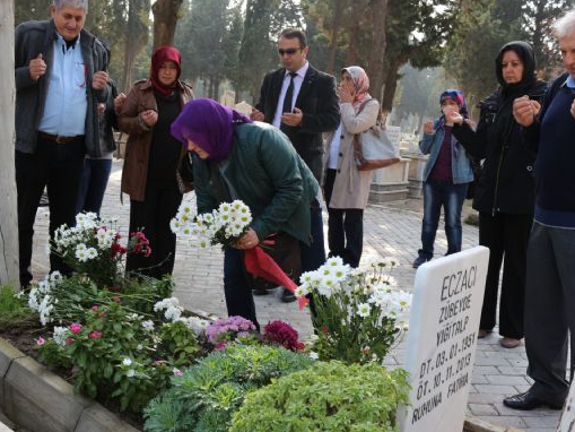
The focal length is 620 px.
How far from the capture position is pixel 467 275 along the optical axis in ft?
7.68

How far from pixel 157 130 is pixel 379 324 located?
2.66 meters

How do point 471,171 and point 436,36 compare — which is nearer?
point 471,171

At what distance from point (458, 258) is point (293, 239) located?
1.35m

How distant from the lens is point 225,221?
3.02 metres

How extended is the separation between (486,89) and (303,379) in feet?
114

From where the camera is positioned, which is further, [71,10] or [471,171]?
[471,171]

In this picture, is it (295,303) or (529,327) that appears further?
(295,303)

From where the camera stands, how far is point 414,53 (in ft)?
82.1

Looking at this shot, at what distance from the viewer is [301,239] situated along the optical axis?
3.45 m

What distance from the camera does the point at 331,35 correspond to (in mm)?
28396

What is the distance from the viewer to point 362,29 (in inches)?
1060

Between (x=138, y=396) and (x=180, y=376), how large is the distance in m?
0.43

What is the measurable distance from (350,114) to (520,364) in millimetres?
2555

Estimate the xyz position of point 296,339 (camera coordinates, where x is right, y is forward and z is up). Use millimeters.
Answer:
(42, 2958, -591)

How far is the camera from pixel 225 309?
197 inches

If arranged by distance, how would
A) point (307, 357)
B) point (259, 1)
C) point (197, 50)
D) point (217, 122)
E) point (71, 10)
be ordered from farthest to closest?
point (197, 50) > point (259, 1) > point (71, 10) > point (217, 122) > point (307, 357)

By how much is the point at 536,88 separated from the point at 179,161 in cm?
248

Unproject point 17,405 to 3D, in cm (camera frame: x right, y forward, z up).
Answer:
(-132, 296, -92)

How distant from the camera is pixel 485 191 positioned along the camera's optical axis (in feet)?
14.0

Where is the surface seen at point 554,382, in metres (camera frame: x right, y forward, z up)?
(1.47, 3.49, -0.92)

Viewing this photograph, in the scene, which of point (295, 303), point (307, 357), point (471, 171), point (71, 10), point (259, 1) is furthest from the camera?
point (259, 1)

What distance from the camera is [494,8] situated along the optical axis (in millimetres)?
34698
